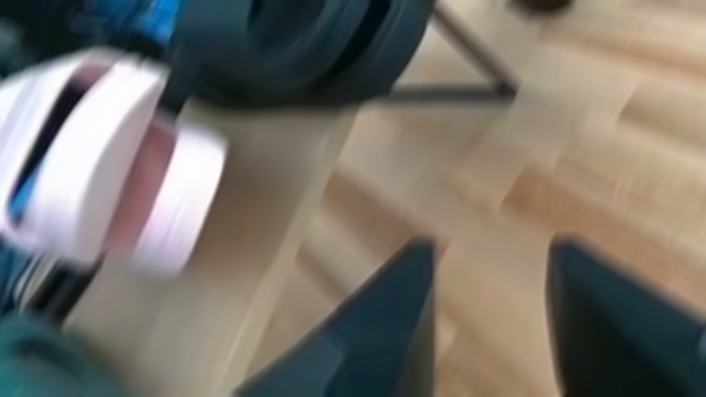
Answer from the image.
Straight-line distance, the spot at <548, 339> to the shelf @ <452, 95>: 0.229 m.
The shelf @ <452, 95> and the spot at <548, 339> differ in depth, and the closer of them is the spot at <548, 339>.
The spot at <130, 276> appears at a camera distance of 0.475 m.
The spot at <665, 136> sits 0.406 m from the camera.
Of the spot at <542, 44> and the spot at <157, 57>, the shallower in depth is the spot at <542, 44>.
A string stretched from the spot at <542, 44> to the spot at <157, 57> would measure 0.439 m.
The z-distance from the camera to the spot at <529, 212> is 0.457 m.
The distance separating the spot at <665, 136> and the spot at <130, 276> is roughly 0.362 m.
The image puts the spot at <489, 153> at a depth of 0.506 m.
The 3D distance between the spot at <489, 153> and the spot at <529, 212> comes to 0.067 m.
